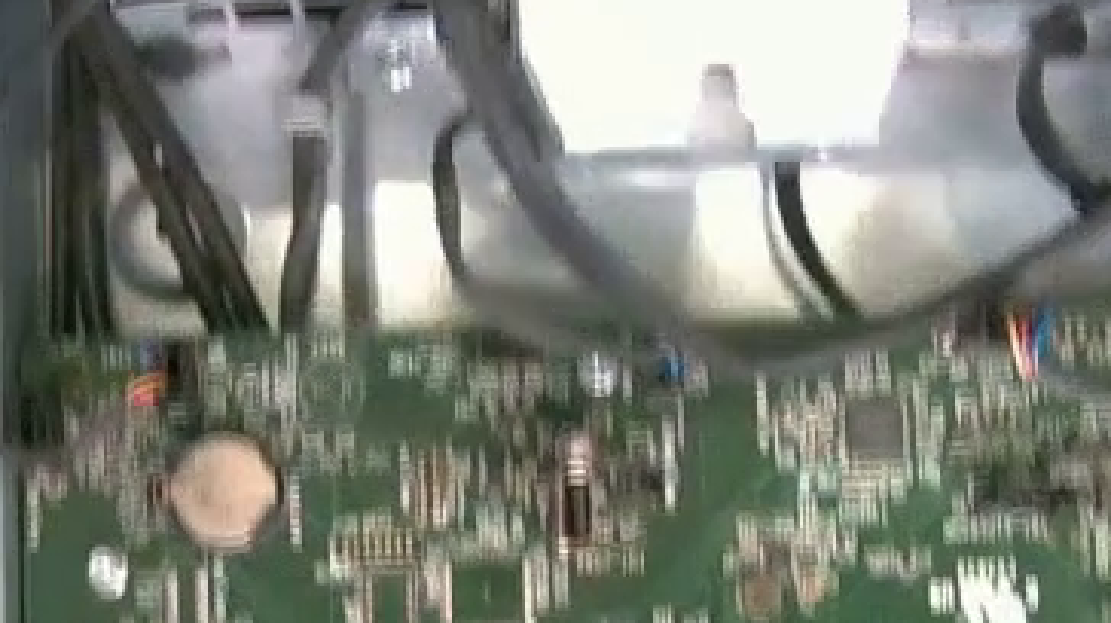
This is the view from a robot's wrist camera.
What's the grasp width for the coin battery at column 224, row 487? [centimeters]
2.2 centimeters

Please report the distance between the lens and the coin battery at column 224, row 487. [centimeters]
22.5 centimeters

